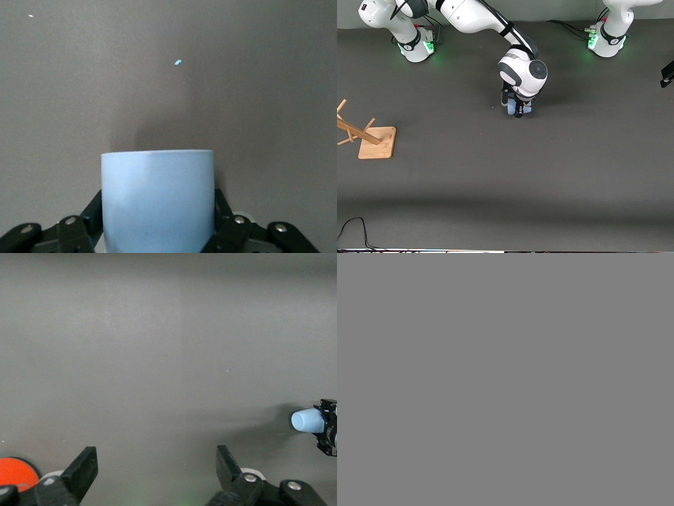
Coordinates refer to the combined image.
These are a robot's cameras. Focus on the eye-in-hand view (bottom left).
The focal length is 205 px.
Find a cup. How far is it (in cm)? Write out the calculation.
Pixel: (308, 420)
Opposite edges: (307, 409), (307, 432)
Apparent size = 432 - 409 = 23 px
Physical size ≈ 6.5 cm
Distance from the camera = focal length * physical size / apparent size = 205 * 6.5 / 23 = 57.9 cm
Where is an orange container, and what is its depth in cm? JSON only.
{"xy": [15, 472], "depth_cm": 61.1}
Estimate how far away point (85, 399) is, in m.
0.614
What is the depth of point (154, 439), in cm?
63.6
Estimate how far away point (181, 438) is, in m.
0.637
